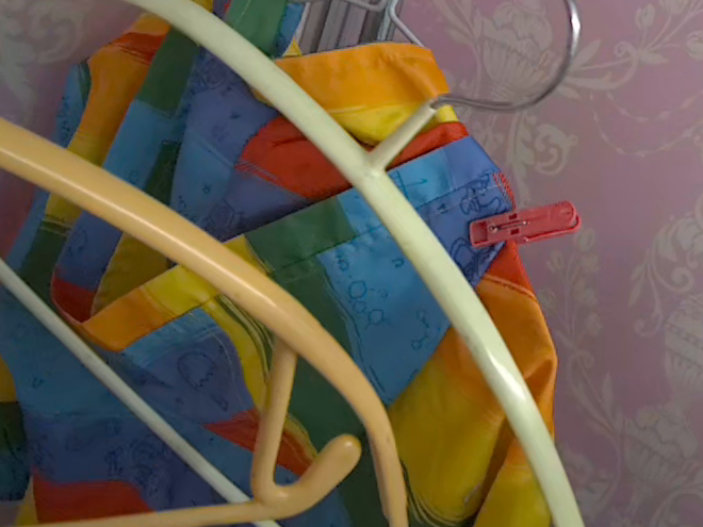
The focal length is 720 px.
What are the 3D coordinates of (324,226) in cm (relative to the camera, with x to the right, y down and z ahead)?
(-1.0, -1.9, 38.8)

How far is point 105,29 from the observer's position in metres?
0.607

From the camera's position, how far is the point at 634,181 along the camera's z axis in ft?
2.041

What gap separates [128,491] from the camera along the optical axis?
0.604 m

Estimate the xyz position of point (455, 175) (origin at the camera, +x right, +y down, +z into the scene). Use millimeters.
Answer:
(53, -42, 370)

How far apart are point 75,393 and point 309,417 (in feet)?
0.628

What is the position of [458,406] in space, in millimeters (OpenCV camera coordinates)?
(56, 67, 379)

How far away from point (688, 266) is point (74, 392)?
0.472 meters

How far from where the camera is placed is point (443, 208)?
37.3cm

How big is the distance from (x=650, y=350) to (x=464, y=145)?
387 millimetres

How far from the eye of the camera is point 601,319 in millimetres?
679

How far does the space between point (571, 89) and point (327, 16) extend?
0.259 m

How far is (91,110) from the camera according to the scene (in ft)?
1.761

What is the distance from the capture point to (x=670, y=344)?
641 millimetres

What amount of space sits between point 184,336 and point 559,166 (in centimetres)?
37.2

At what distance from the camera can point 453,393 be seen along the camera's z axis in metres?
0.383

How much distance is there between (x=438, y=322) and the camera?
0.379 meters
